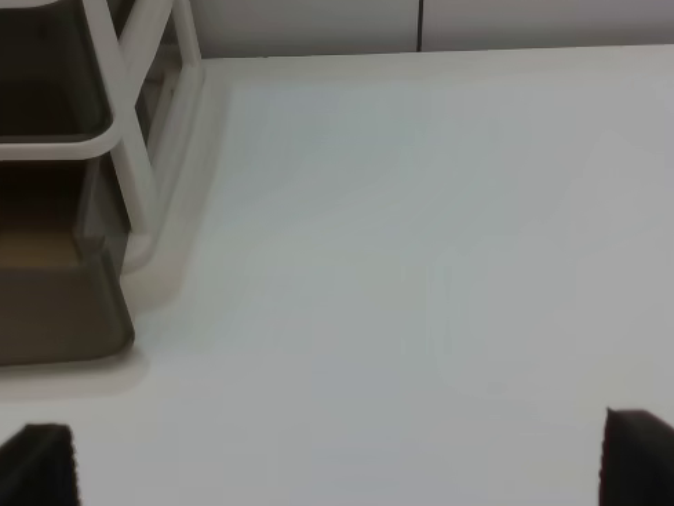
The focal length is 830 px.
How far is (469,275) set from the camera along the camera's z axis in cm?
49.4

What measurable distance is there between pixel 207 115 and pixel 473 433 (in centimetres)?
32.4

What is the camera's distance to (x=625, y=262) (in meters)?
0.495

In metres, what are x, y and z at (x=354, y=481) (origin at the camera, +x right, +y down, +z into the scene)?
(0.009, 0.111, 0.405)

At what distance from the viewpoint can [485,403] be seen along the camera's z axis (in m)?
0.433

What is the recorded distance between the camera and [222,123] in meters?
0.613

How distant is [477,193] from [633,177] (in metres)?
0.100

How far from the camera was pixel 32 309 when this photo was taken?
16.64 inches

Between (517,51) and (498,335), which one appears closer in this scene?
(498,335)

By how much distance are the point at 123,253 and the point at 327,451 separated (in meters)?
0.181

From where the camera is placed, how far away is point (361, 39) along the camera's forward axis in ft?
2.283

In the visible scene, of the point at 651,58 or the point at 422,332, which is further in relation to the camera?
the point at 651,58

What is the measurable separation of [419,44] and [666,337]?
34.4 centimetres

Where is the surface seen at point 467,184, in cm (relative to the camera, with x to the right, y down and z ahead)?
(8.6, -4.5, 55.0)

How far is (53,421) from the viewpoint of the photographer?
43.7 cm

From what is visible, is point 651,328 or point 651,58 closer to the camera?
point 651,328

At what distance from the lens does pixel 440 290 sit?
1.600 ft

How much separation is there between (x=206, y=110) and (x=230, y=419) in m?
0.277

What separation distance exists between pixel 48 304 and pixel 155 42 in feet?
0.609

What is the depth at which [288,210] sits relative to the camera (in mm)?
543

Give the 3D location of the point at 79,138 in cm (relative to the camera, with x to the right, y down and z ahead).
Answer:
(-13.6, -6.1, 43.7)
